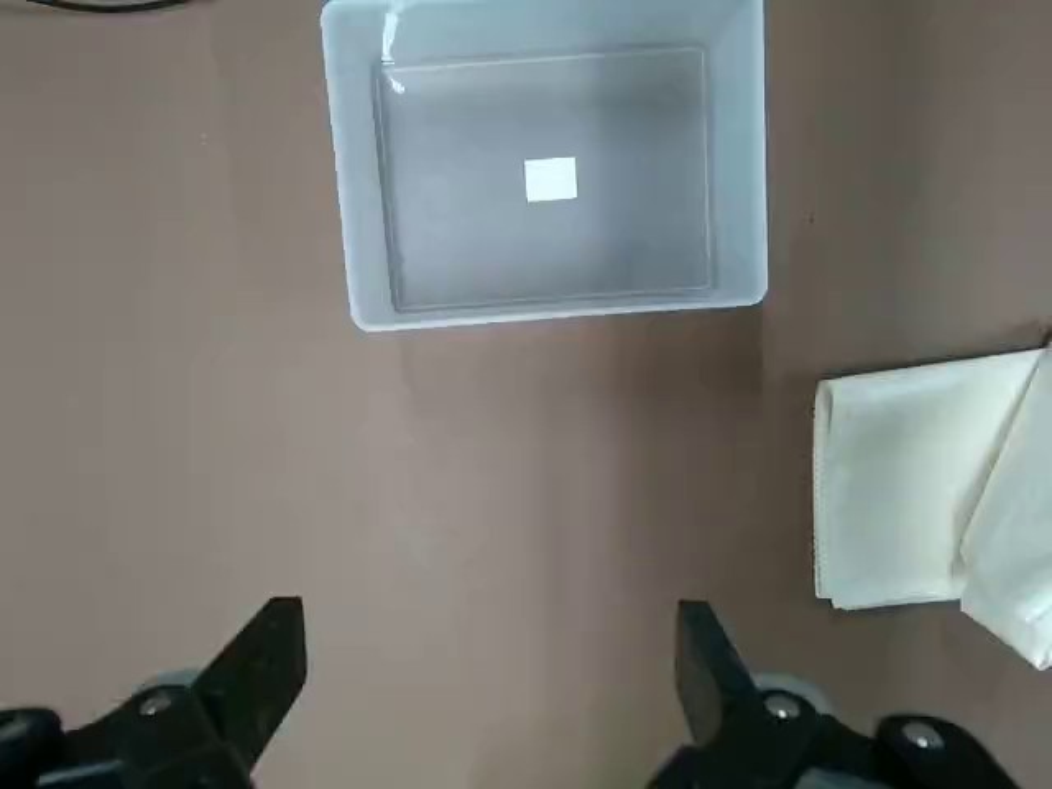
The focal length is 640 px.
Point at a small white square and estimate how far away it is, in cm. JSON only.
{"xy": [549, 176], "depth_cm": 57.5}
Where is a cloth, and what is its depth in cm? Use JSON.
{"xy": [932, 456], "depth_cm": 59.4}
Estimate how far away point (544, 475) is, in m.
0.61
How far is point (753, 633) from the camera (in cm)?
63.5
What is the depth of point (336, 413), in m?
0.60
